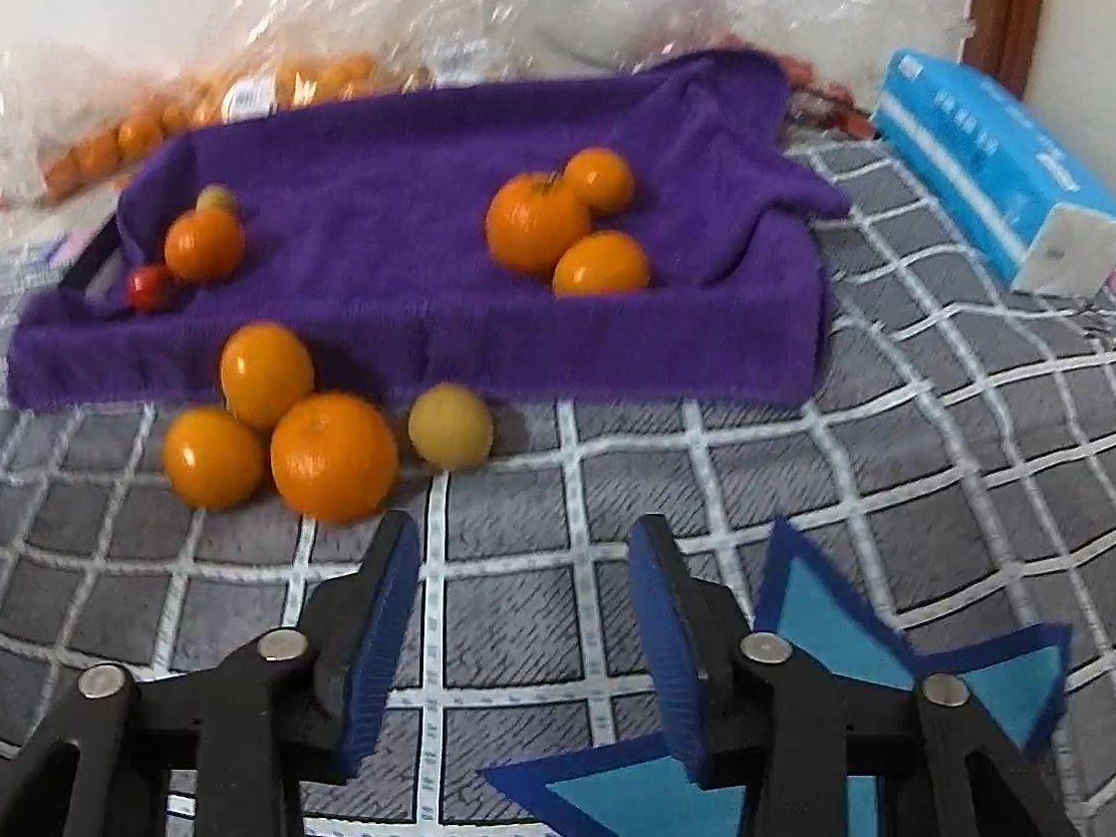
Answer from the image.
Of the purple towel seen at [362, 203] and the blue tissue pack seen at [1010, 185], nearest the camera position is the blue tissue pack.
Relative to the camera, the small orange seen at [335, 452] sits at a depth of seventeen centimetres.
